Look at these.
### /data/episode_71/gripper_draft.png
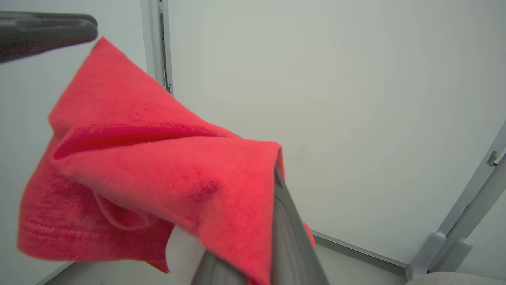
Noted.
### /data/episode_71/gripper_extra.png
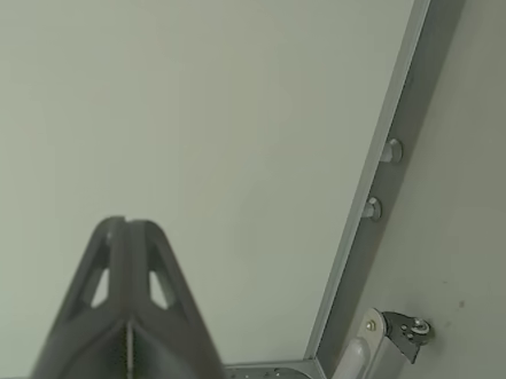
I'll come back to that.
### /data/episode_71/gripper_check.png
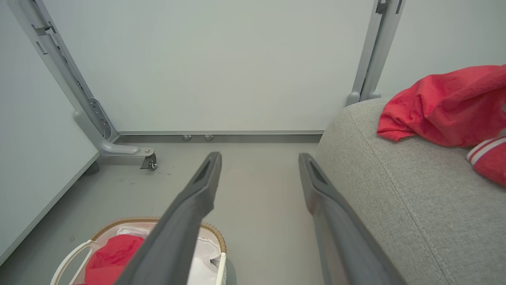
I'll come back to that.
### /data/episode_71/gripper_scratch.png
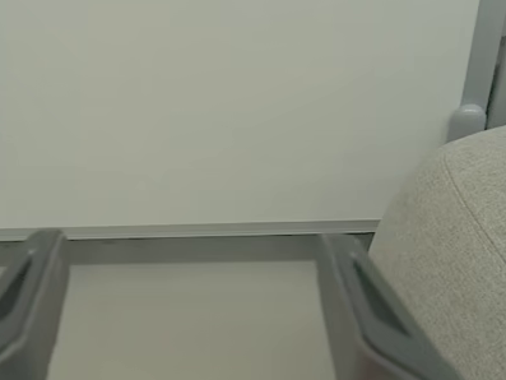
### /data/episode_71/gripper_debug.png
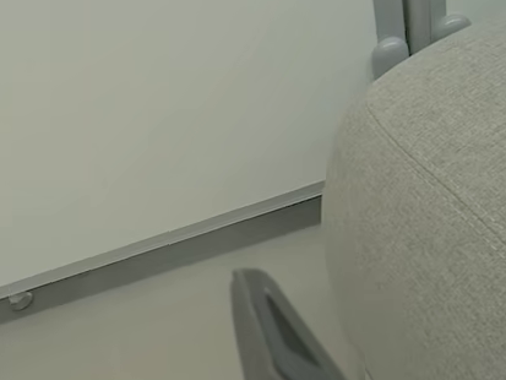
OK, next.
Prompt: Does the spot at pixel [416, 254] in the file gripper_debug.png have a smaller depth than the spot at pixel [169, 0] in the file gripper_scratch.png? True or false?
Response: true

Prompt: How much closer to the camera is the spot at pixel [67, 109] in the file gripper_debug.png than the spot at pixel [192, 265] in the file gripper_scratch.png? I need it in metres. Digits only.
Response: 0.182

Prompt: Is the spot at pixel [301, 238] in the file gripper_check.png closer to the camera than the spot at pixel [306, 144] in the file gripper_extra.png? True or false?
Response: true

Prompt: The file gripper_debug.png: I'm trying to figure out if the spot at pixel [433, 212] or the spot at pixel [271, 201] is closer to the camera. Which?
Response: spot at pixel [433, 212]

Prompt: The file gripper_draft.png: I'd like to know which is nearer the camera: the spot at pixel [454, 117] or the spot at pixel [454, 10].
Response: spot at pixel [454, 10]

